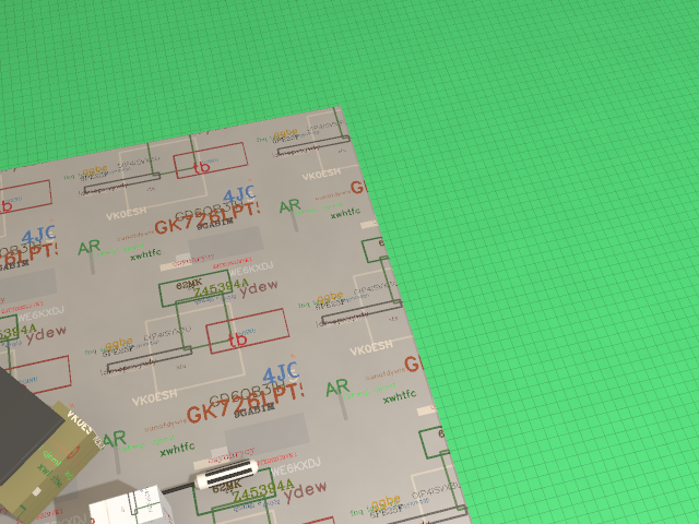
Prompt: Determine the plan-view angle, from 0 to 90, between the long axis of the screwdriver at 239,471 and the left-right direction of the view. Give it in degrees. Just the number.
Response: 17

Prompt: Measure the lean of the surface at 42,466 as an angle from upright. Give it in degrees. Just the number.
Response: 90

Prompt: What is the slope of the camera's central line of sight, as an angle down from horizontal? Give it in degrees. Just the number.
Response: 61

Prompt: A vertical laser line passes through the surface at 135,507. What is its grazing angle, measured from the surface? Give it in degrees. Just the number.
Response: 90

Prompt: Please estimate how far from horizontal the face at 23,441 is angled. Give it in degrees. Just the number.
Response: 10

